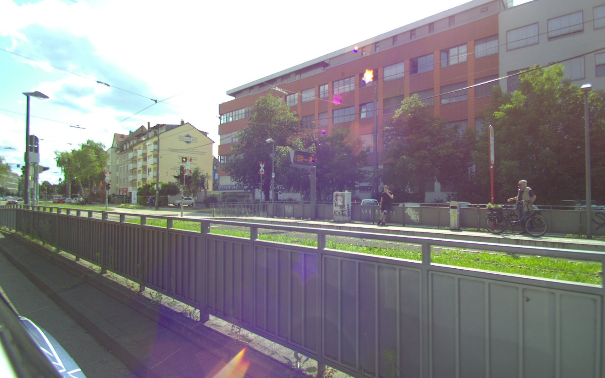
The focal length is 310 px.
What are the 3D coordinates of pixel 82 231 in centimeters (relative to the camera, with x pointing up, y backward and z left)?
(-76, -558, 383)

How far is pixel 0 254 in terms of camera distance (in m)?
7.88

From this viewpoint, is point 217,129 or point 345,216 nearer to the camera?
point 345,216

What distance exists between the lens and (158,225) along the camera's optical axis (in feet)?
53.1

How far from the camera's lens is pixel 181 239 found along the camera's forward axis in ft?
34.7

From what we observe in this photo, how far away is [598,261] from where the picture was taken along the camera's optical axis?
749 cm

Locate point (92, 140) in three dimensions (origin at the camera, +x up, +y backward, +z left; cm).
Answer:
(1090, -7450, 4859)

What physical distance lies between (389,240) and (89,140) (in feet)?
273

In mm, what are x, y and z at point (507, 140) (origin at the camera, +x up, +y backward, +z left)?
(3057, -20586, -13759)

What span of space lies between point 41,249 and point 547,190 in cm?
2833

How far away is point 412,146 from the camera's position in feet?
78.1

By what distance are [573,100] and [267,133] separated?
84.0 ft

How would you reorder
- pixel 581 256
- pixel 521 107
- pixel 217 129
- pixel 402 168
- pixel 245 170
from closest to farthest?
pixel 581 256 < pixel 521 107 < pixel 402 168 < pixel 245 170 < pixel 217 129

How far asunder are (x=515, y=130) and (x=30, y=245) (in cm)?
2406

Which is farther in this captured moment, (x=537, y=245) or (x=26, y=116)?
(x=26, y=116)

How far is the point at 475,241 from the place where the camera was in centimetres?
949

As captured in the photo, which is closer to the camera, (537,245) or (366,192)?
(537,245)

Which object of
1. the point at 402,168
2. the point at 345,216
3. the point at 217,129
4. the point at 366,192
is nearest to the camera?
the point at 345,216

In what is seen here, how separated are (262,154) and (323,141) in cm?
827

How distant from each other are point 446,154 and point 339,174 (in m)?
10.0

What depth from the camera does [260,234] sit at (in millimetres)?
12771

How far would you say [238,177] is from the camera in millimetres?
38167

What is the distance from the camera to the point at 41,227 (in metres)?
7.63
